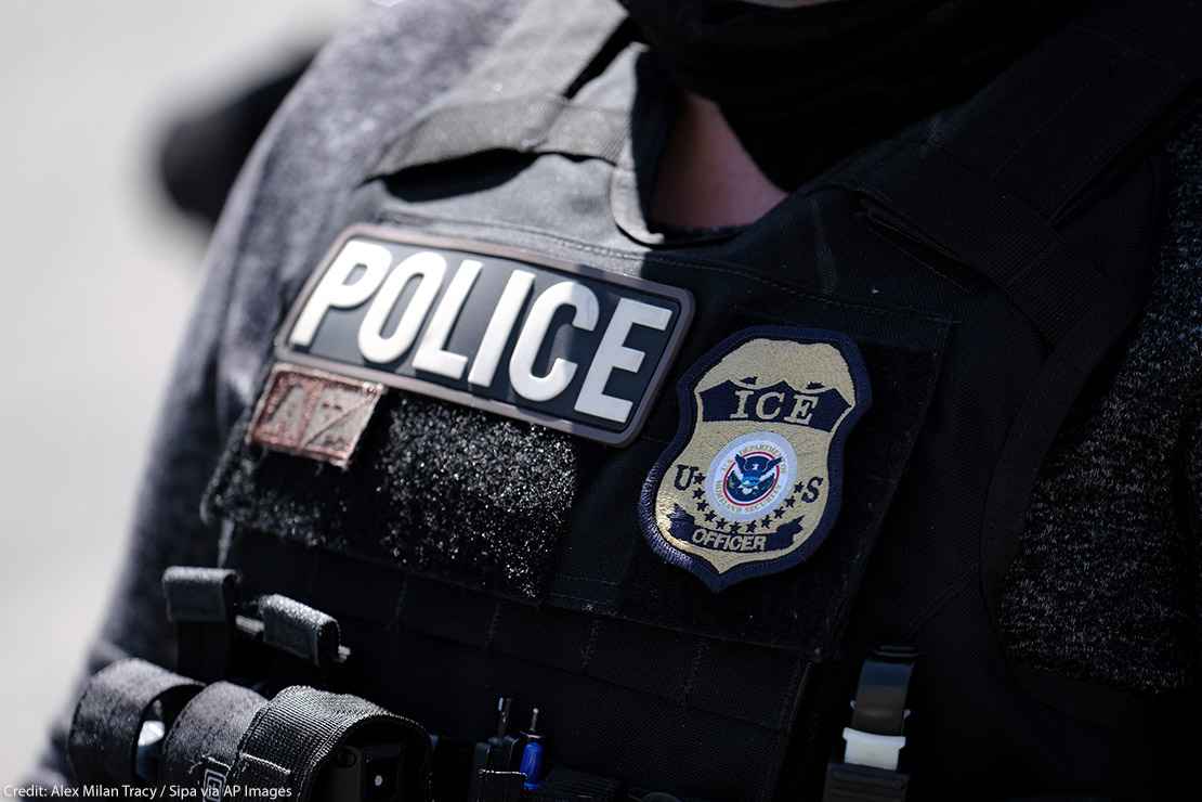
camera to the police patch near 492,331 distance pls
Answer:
Maybe 32.9 in.
